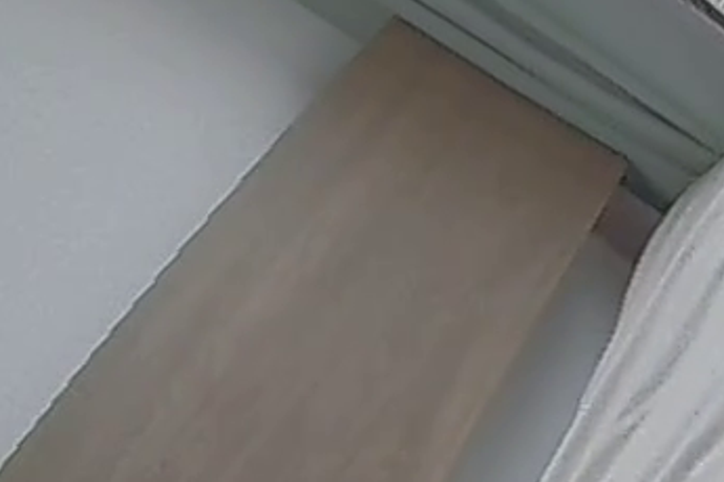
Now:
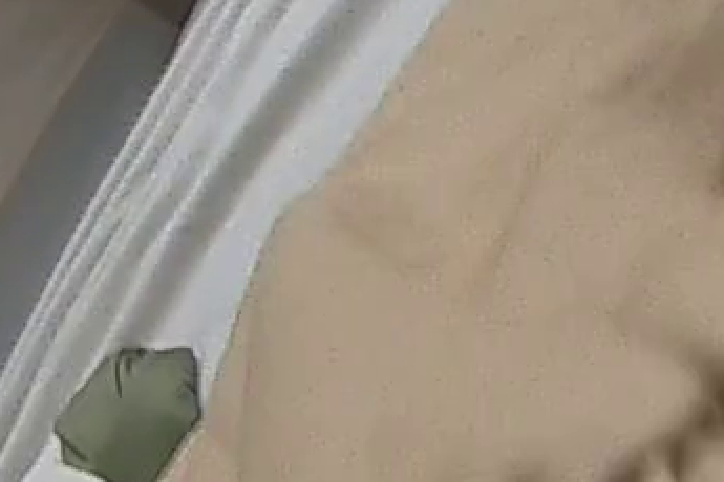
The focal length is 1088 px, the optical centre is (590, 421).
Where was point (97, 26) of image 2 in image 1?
[566, 252]
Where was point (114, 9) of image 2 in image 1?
[578, 239]
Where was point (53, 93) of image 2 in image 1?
[531, 306]
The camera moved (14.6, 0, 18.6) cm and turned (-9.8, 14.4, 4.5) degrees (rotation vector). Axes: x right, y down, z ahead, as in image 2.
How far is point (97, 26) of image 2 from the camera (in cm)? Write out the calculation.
Match in image 1: (566, 252)
Lens distortion: too large to triangulate
Depth by eye: about 109.8 cm
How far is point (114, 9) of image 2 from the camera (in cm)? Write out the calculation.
Match in image 1: (578, 239)
Lens distortion: too large to triangulate
Depth by eye: about 111.6 cm
